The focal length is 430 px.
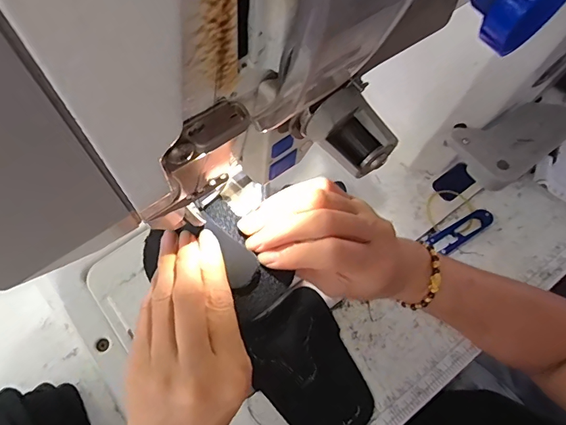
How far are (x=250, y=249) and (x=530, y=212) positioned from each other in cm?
36.2

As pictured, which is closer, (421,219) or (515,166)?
(515,166)

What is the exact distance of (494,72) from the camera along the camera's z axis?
1.173 feet

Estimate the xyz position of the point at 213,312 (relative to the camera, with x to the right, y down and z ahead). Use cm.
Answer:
(-3.7, 5.3, 22.4)

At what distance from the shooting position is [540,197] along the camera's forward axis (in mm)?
472

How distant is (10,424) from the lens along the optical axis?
1.043ft

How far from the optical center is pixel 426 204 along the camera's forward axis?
0.469 metres

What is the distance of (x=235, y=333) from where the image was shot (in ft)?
0.735

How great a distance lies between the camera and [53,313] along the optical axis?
1.400ft

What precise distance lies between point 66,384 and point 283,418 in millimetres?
203

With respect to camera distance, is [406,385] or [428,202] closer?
[406,385]

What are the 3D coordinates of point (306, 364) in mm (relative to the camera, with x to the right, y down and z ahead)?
(22, 142, 397)

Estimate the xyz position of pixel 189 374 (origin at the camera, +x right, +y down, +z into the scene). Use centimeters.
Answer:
(-4.6, 7.8, 20.5)

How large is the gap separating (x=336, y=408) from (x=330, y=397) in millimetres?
10

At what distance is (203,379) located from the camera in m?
0.206

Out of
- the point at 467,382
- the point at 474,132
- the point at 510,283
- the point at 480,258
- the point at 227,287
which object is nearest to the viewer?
the point at 227,287

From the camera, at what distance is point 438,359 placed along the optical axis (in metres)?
0.401

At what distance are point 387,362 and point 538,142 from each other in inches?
9.60

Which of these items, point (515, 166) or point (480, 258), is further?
point (480, 258)

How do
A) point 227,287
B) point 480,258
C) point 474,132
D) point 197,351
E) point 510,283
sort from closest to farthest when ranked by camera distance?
point 197,351, point 227,287, point 510,283, point 474,132, point 480,258

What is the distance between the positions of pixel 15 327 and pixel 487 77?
50.3 centimetres

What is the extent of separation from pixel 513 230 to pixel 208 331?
373 mm

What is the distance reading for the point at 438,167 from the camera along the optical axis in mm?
482
